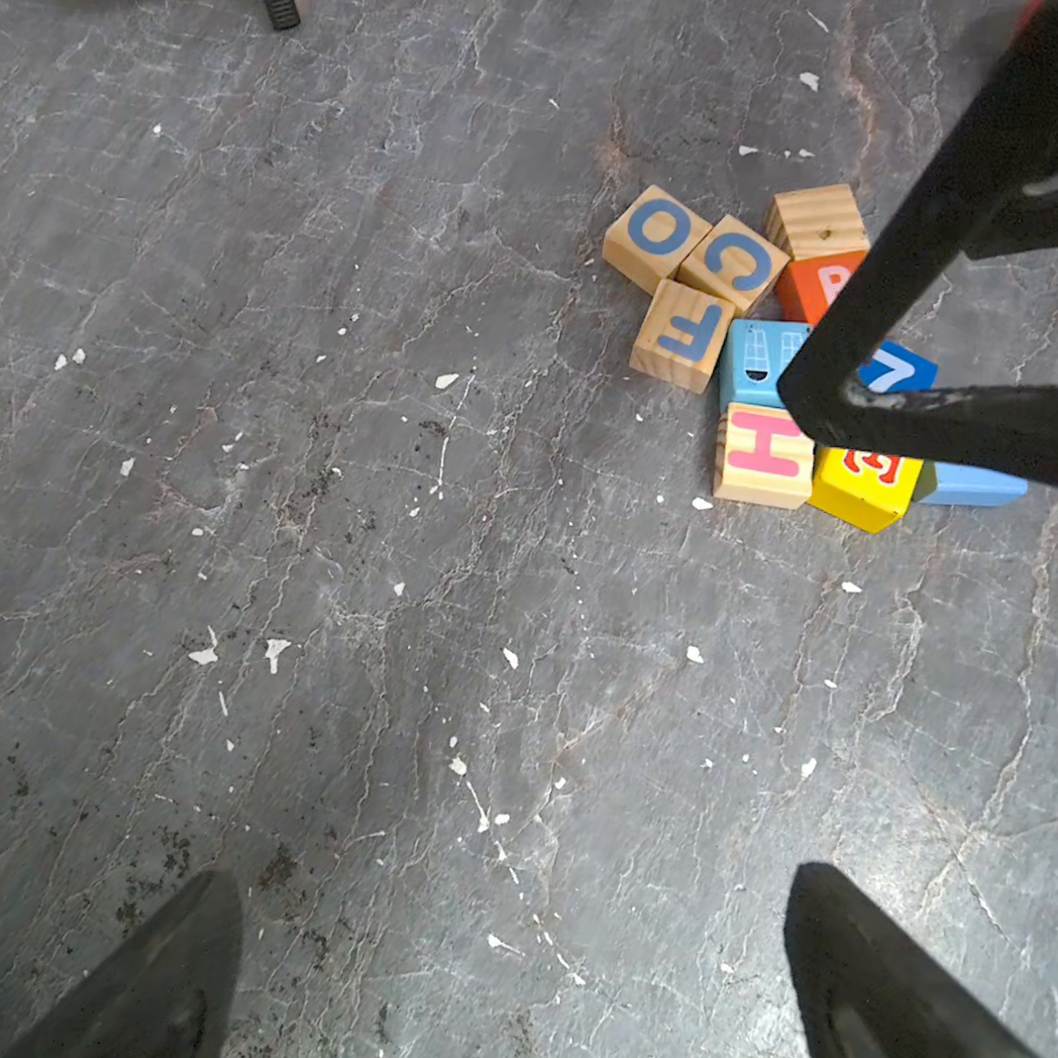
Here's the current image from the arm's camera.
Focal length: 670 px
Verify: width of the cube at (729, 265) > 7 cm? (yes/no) No
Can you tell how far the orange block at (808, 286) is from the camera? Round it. 10 in
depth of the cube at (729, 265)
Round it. 10 in
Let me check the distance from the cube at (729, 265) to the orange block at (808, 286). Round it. 1 in
